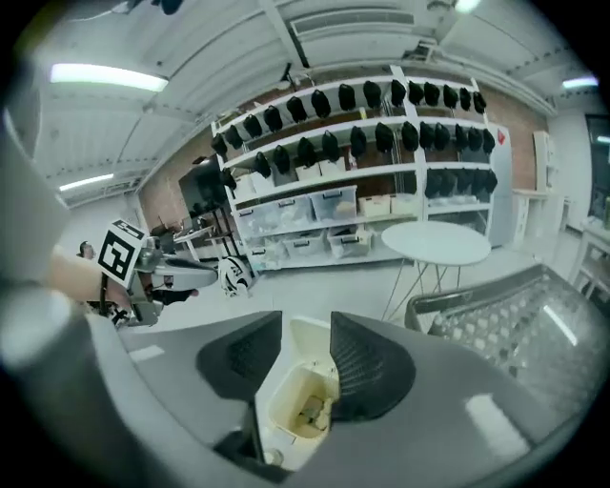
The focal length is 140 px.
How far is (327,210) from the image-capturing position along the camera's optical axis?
1297 mm

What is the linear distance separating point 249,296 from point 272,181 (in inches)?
50.55

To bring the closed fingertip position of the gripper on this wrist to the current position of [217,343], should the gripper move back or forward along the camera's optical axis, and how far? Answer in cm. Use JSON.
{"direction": "back", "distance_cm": 4.6}

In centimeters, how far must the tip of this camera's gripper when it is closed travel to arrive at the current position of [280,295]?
145.0

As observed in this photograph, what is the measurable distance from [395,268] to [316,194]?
113.4 centimetres

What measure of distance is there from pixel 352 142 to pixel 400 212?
0.731 m

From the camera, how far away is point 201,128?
69.01 inches

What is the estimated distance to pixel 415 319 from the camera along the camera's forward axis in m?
0.245

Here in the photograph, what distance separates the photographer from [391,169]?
1.067 meters

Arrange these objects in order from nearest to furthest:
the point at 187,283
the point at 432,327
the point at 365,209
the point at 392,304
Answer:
the point at 187,283, the point at 432,327, the point at 392,304, the point at 365,209

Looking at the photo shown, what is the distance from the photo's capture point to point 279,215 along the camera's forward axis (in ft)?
4.933

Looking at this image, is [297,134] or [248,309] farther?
[248,309]

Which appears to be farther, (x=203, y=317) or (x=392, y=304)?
(x=203, y=317)

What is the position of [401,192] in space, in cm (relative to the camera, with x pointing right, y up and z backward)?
(117.9, 66.2, -158.8)

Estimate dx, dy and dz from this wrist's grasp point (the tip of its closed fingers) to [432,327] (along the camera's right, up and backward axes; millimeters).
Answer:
(267, -124, -116)

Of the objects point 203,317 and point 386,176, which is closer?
point 203,317

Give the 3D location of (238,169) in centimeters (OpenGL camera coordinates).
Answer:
(-93.0, 99.3, -167.0)

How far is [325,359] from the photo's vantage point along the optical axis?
0.381 m

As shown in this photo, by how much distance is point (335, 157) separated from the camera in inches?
43.90

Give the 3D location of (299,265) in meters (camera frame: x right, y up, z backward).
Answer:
(-0.106, -0.247, -1.637)

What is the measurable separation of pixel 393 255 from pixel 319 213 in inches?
34.01

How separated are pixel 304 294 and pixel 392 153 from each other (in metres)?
1.924

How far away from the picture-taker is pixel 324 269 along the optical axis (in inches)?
68.72

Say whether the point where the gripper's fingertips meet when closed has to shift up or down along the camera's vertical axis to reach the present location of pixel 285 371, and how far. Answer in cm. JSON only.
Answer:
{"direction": "down", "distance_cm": 74.6}

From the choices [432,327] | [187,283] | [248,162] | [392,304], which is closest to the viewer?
[187,283]

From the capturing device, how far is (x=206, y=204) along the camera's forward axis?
1.886m

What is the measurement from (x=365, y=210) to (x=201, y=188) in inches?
87.96
